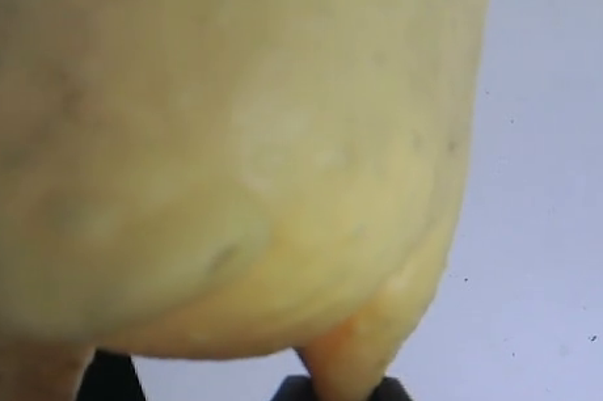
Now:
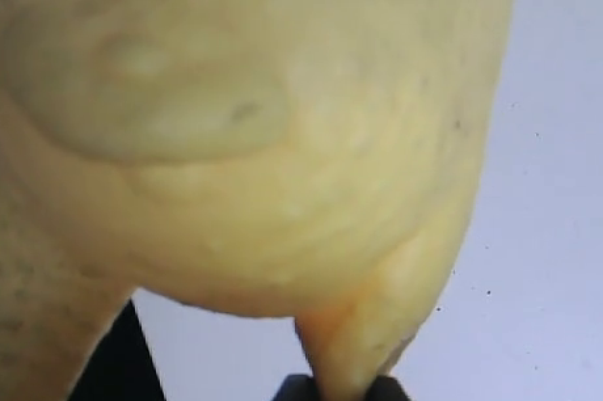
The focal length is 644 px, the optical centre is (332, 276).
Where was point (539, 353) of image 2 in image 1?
[517, 340]
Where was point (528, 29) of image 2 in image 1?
[504, 19]
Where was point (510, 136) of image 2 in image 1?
[487, 126]
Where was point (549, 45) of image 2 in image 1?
[525, 34]
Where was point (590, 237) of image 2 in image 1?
[566, 225]
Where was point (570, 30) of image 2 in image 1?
[545, 20]
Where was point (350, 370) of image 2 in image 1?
moved
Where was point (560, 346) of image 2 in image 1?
[538, 333]
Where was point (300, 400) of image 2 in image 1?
on the gripper
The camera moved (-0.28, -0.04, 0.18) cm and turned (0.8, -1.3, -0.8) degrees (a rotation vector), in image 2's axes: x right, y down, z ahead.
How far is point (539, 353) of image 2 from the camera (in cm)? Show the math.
Same point in image 1: (517, 340)
Lens distortion: small
Without the rotation = (517, 340) rotated by (-0.8, 1.3, 0.8) degrees = (532, 352)
Disparity in x = 532 − 539 = -7 px, too small to triangulate
Depth by eye ≈ 35.8 cm
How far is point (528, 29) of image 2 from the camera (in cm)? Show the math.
Same point in image 1: (504, 19)
Lens distortion: small
Without the rotation = (504, 19) rotated by (-0.8, 1.3, 0.8) degrees = (522, 30)
Disparity in x = 522 − 528 = -6 px, too small to triangulate
Depth by eye ≈ 35.7 cm
